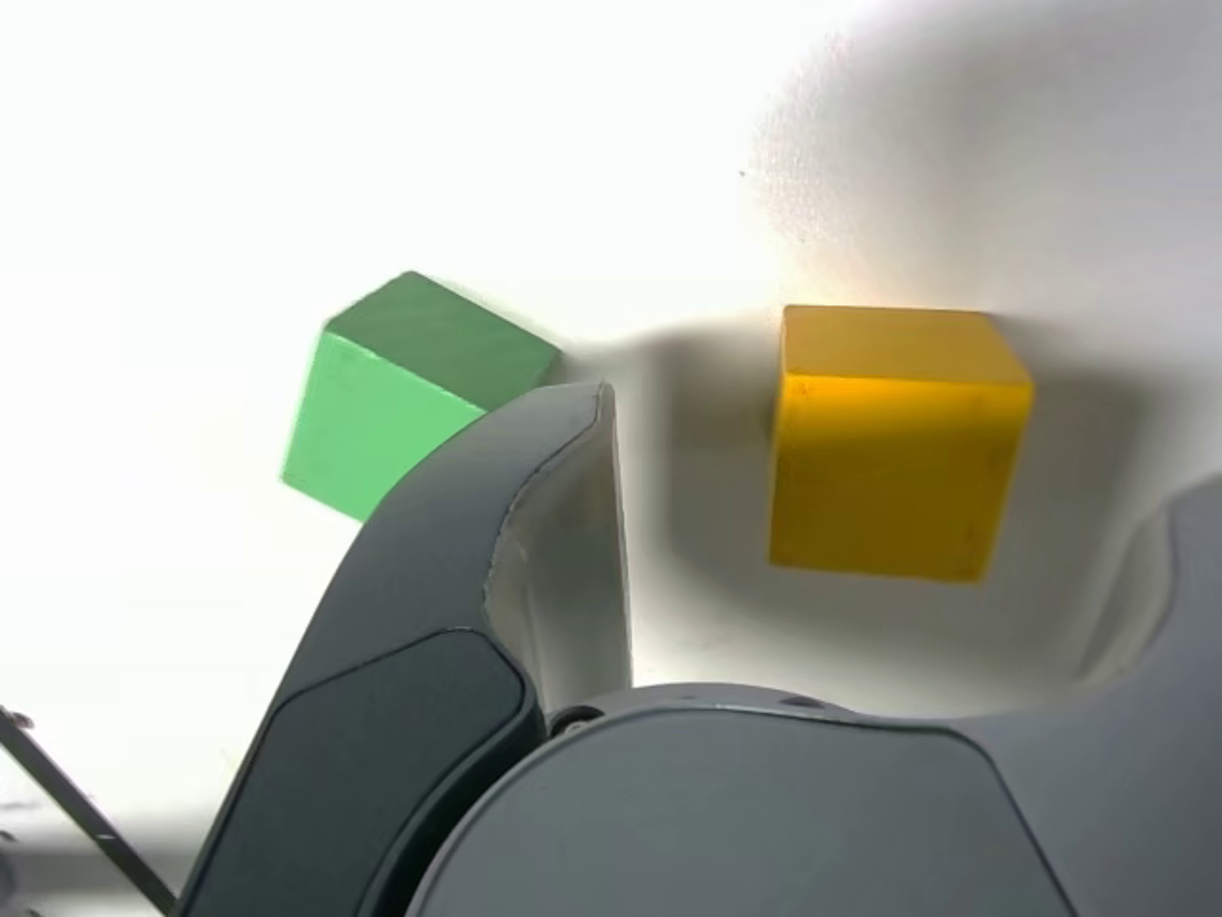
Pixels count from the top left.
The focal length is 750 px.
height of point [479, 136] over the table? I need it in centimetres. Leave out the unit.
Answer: 0.0
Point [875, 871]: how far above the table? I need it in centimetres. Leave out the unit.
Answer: 12.8
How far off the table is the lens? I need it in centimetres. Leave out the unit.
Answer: 16.1
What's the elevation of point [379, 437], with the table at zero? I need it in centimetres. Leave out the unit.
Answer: 4.0
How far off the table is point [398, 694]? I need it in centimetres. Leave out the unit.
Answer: 11.6
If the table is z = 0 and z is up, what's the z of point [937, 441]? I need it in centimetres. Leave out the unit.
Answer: 4.1
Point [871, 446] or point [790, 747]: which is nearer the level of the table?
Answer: point [871, 446]
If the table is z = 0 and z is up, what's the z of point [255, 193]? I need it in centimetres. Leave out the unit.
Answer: 0.0
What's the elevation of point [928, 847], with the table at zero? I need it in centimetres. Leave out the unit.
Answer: 12.6
